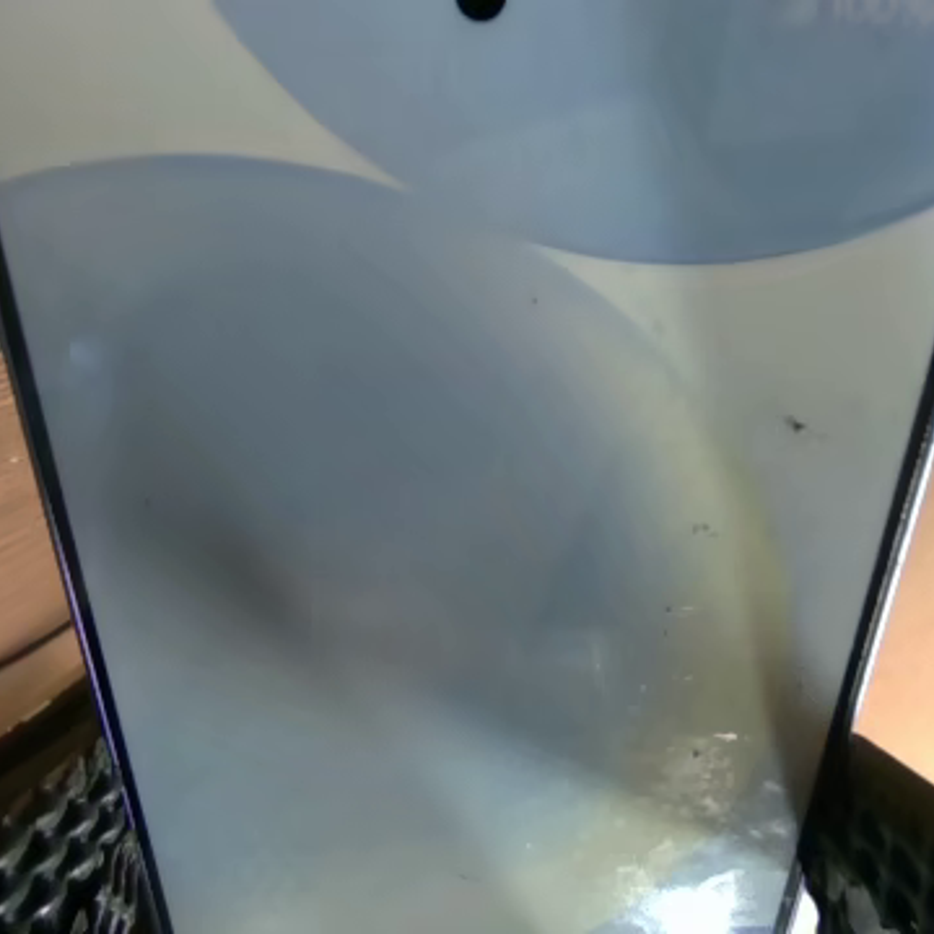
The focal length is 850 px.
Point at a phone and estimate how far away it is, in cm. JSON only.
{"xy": [489, 276], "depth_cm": 6.7}
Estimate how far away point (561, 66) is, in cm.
6.0
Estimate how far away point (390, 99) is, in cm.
6.2
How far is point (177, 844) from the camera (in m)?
0.096
